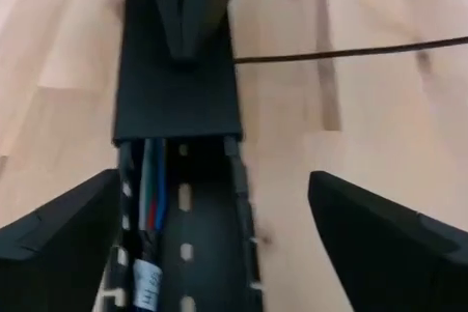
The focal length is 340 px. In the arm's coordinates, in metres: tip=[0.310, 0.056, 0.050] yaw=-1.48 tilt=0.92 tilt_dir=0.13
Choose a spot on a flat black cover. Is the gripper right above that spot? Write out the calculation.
Flat black cover: at (178, 96)
Spot straight below the gripper: (219, 226)
Error right in the picture ≈ -0.015 m
Error up in the picture ≈ 0.037 m
Picture right, in the arm's axes = (cos(yaw), sin(yaw)) = (cos(-1.48), sin(-1.48)) = (0.091, -0.996)
Picture up, in the arm's axes = (-sin(yaw), cos(yaw)) = (0.996, 0.091)
Move = error right · picture right + error up · picture up = -0.015 · (0.091, -0.996) + 0.037 · (0.996, 0.091) = (0.035, 0.018) m
Target = tip + move = (0.310, 0.056) + (0.035, 0.018) = (0.345, 0.074) m
Length of the move = √(0.035² + 0.018²) = 0.039 m
Lined up (within 0.02 m)? 0.039 ≥ 0.02, so no
